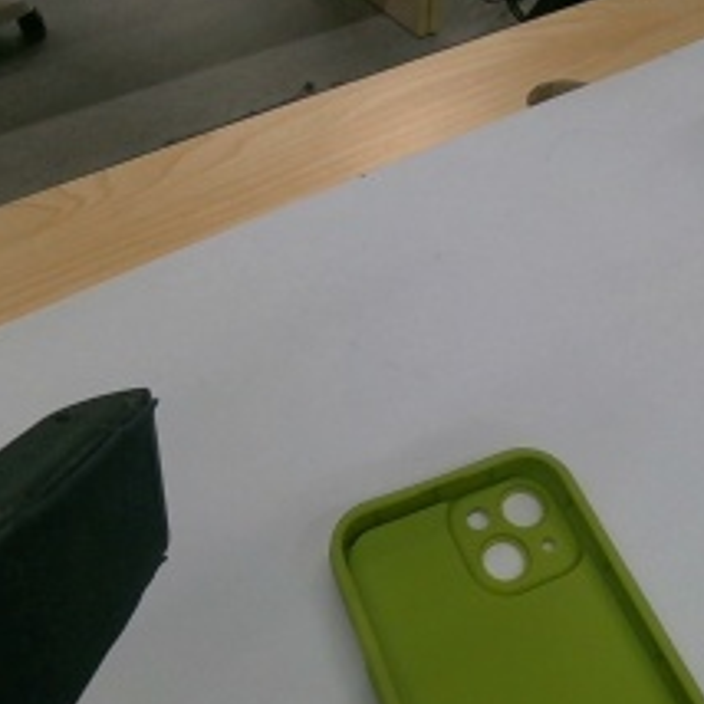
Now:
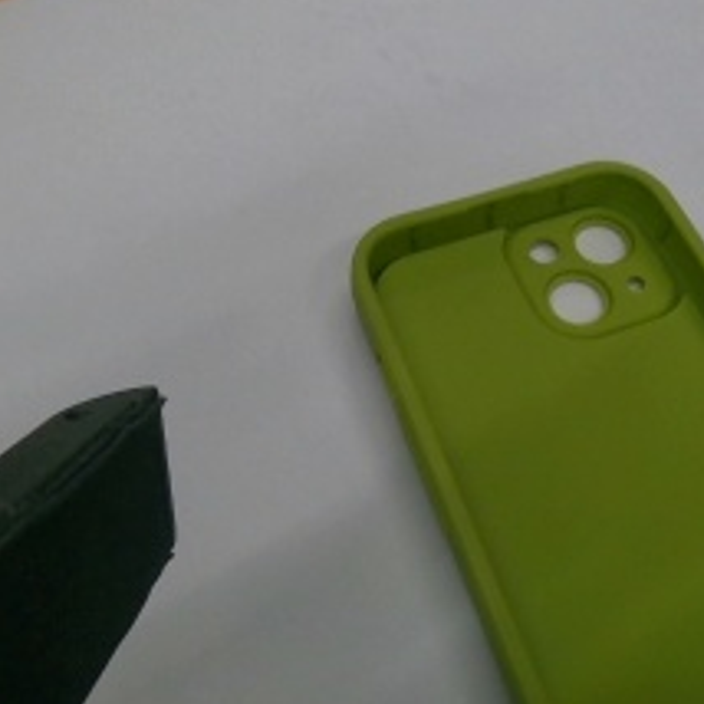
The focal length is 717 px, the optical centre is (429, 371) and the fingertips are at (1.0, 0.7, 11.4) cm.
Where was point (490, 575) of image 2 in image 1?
out of view
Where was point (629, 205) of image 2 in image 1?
[543, 477]
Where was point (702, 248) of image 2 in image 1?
[593, 519]
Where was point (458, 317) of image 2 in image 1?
[412, 579]
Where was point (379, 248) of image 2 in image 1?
[352, 527]
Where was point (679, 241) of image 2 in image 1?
[577, 511]
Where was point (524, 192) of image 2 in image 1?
[462, 476]
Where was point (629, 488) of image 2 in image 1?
out of view
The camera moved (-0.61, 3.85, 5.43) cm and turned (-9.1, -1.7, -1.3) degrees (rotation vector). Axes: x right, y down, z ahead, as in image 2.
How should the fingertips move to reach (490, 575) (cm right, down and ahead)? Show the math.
Same point in image 1: out of view, so can't triangulate
Depth by eye ≈ 12.8 cm
Right of the camera = (x − centre x) × depth ÷ focal length = (490 − 429) × 12.8 ÷ 717 = 1.1 cm
Down from the camera = (y − centre y) × depth ÷ focal length = (575 − 371) × 12.8 ÷ 717 = 3.6 cm
From the fingertips = (right, down, depth) − fingertips = (1.1, 3.6, 12.8) − (1.0, 0.7, 11.4) = (0.1, 2.9, 1.4) cm
Between the fingers? no
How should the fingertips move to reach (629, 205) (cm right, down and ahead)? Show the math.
Same point in image 1: (543, 477)
Lens distortion: small
With the camera's turn undone = (543, 477) rotated by (9.1, 1.7, 1.3) degrees = (562, 365)
Parallax in y = 365 − 205 = 160 px
Pixels from centre = 365 − 371 = -6 px
Depth = (focal length × move down − pixels from centre × move ahead) ÷ parallax = (717 × 3.85 − (-6) × 5.43) ÷ 160 = (2760.45 − (-32.58)) ÷ 160 = 2793.03 ÷ 160 = 17.5 cm
Right of the camera = (x − centre x) × depth ÷ focal length = (629 − 429) × 17.5 ÷ 717 = 4.9 cm
Down from the camera = (y − centre y) × depth ÷ focal length = (205 − 371) × 17.5 ÷ 717 = -4.1 cm
From the fingertips = (right, down, depth) − fingertips = (4.9, -4.1, 17.5) − (1.0, 0.7, 11.4) = (3.9, -4.8, 6.1) cm
Between the fingers? no
